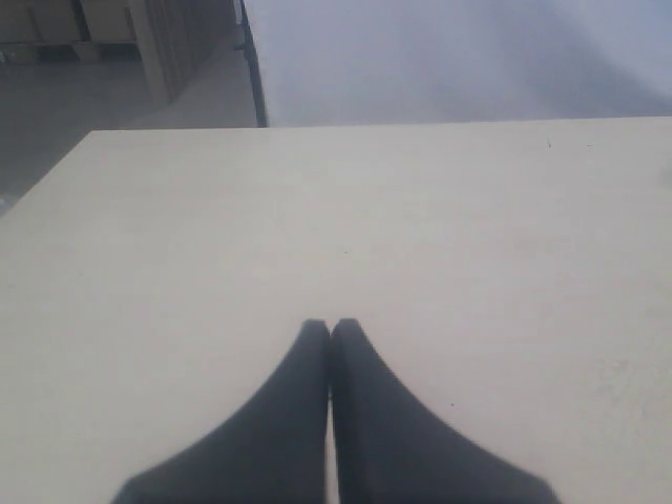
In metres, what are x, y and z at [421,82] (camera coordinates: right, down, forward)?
(0.134, -0.225, 0.796)

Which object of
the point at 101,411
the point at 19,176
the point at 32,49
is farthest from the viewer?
the point at 32,49

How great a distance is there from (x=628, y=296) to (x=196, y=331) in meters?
0.312

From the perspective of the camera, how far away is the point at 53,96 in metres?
2.789

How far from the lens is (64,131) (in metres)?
2.389

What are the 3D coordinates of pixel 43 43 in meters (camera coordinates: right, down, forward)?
(-1.734, -1.105, 3.117)

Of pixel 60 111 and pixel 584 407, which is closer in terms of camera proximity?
pixel 584 407

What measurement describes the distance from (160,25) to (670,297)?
8.536ft

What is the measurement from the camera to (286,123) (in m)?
0.828

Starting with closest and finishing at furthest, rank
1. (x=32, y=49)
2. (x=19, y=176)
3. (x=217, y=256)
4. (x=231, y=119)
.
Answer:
(x=217, y=256) → (x=19, y=176) → (x=231, y=119) → (x=32, y=49)

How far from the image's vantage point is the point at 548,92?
79.1 centimetres

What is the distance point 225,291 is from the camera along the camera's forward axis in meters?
0.409

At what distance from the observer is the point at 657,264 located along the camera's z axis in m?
0.404

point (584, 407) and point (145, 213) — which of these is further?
point (145, 213)

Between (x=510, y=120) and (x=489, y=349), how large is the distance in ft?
1.839

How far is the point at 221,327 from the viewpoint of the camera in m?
0.376

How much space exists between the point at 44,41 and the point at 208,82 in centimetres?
112.8

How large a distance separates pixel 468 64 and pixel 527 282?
0.479 m

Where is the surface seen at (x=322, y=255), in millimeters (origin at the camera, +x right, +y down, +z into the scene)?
(-10, 23, 440)

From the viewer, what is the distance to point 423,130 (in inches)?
25.14

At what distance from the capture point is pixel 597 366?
327mm

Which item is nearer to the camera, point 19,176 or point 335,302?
point 335,302

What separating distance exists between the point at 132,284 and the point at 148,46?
234.0 centimetres
